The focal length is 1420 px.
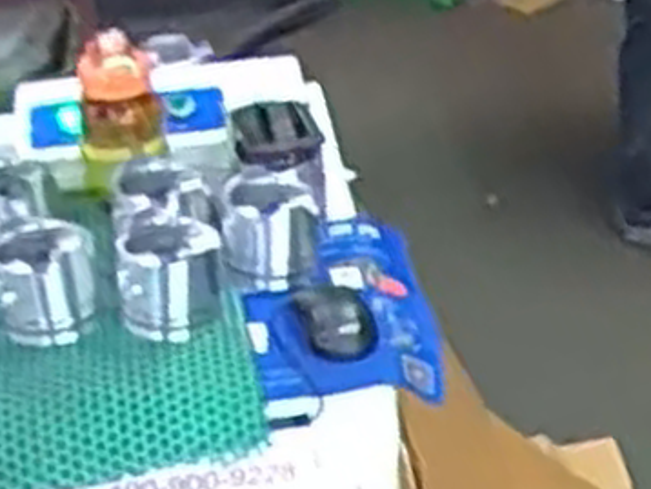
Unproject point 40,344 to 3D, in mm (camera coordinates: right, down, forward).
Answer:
(-257, 91, 1298)

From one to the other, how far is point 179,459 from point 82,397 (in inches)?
4.15

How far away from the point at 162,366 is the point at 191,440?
0.079m

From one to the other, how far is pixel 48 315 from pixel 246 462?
231mm

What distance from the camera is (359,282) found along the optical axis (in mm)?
1401

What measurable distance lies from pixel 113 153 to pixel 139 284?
314mm

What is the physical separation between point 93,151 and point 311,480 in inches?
18.69

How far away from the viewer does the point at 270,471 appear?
1236mm

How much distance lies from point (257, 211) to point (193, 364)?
0.185 m

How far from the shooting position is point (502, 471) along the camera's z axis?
7.172 ft

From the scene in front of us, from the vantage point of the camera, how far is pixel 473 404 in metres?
2.241

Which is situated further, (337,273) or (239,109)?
(239,109)

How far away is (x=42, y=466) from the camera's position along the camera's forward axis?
1.250 metres

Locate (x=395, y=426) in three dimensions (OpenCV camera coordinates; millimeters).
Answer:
(63, 163, 1268)

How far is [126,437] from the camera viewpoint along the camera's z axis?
1.255 m

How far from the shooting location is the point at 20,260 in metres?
1.309

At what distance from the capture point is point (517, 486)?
2180mm

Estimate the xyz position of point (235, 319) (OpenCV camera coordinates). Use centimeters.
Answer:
(-8.6, 7.1, 136.2)

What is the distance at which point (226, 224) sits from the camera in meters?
1.394
